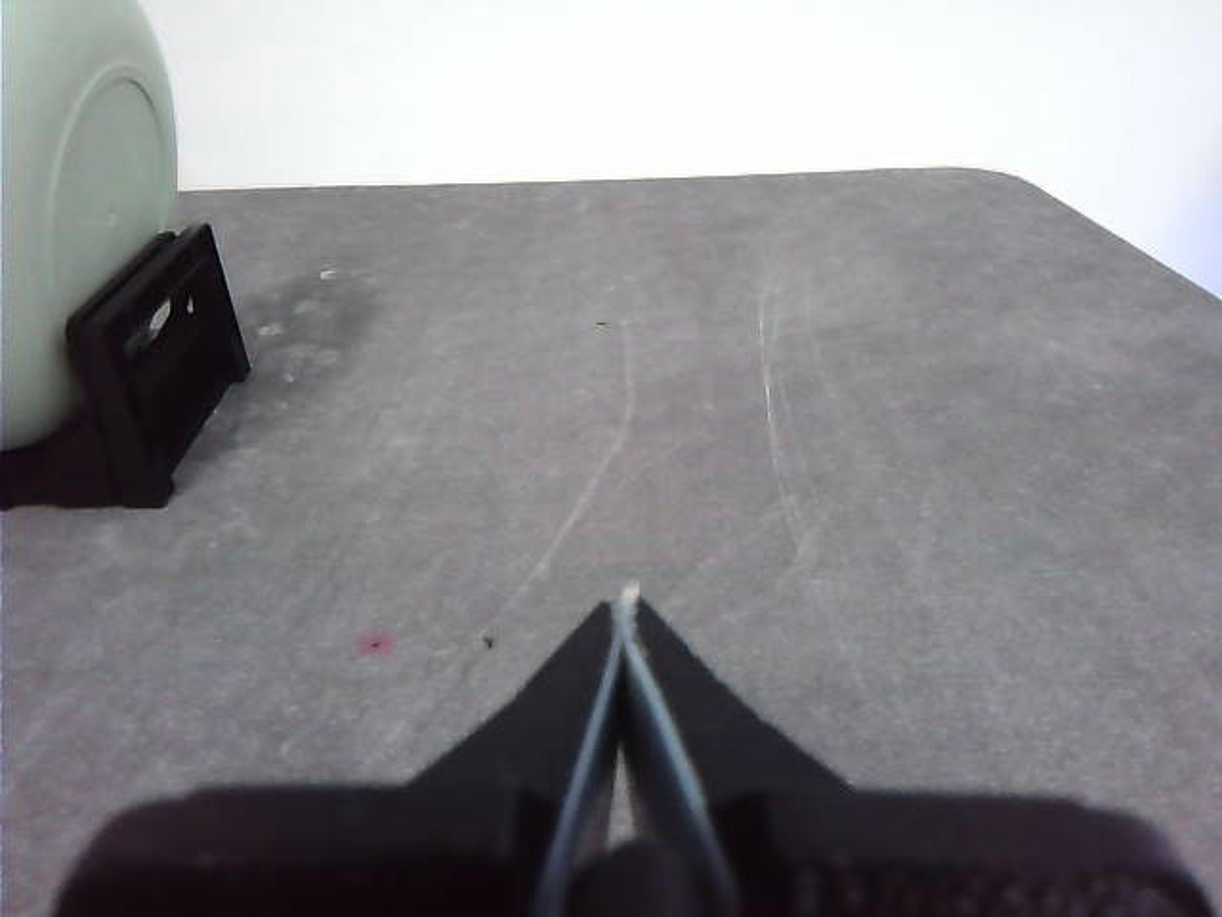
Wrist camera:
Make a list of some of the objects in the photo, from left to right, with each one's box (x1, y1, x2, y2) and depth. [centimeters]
1. black plastic stand: [0, 224, 250, 508], 35.5 cm
2. pale green plastic container: [0, 0, 178, 449], 31.0 cm

